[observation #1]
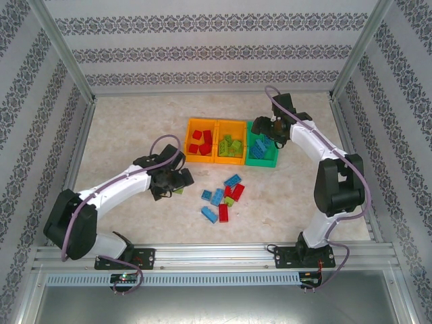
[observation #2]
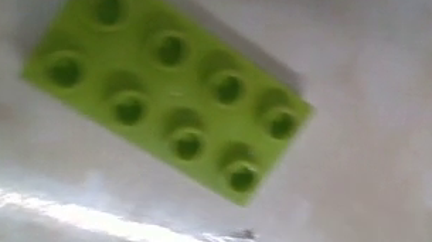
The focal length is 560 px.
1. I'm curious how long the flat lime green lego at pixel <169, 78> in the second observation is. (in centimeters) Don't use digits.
six centimetres
